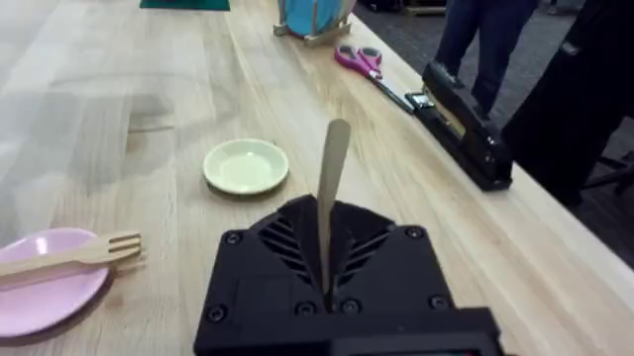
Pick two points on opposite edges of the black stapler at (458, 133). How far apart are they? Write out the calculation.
Real span ≈ 5.5 cm
Endpoints: (444, 147), (482, 112)
Span in pixels = √((482 − 444)² + (147 − 112)²) = 52 px
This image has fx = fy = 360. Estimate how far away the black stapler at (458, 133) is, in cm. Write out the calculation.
Distance = focal length × real span / span in pixels = 360 × 5.5 / 52 = 38.1 cm
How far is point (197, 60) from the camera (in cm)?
51.9
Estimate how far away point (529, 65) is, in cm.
294.3
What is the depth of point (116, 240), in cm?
25.5
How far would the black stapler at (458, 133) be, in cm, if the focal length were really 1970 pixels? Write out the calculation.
Distance = focal length × real span / span in pixels = 1970 × 5.5 / 52 = 208.4 cm
